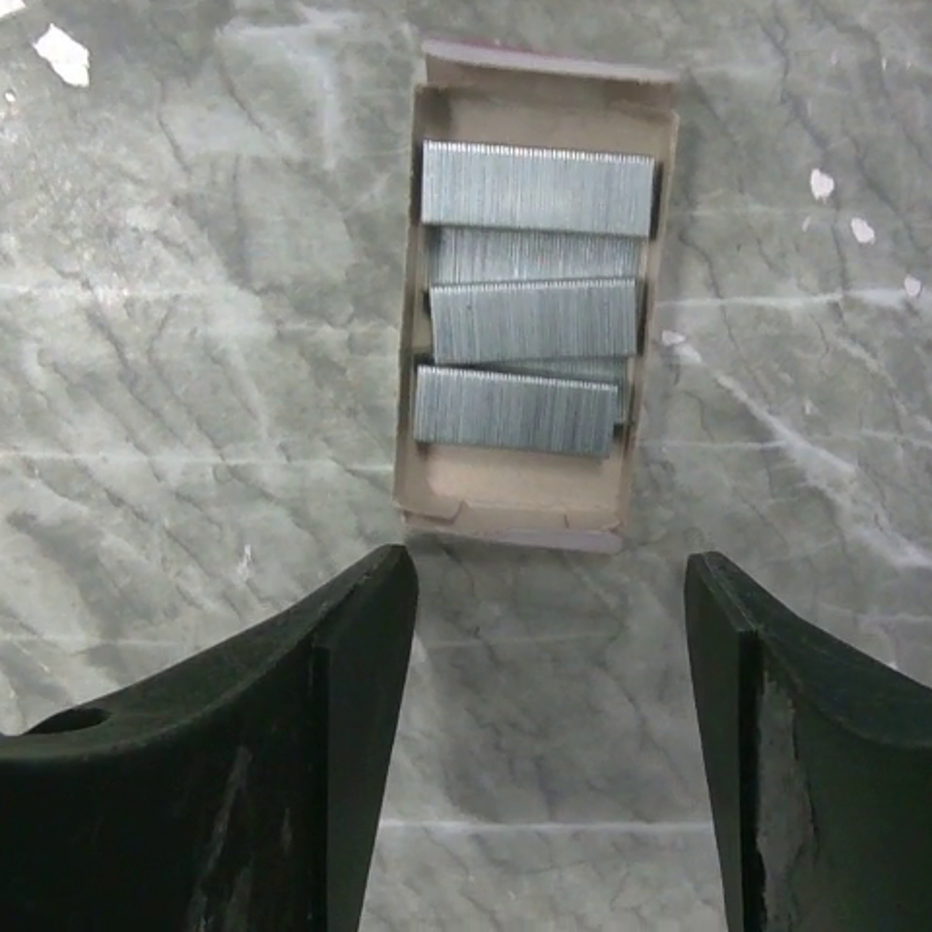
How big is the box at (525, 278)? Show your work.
True size ≈ 8.0 cm
Opposite edges: (493, 541), (553, 57)
Apparent size = √((553 - 493)² + (541 - 57)²) = 488 px
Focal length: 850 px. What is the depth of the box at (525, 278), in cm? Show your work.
Distance from the camera = focal length · true size / apparent size = 850 · 8.0 / 488 = 13.9 cm
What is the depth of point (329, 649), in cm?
10.1
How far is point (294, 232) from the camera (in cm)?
13.8
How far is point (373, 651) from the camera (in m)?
0.121
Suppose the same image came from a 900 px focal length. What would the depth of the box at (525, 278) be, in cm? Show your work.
Distance from the camera = focal length · true size / apparent size = 900 · 8.0 / 488 = 14.8 cm
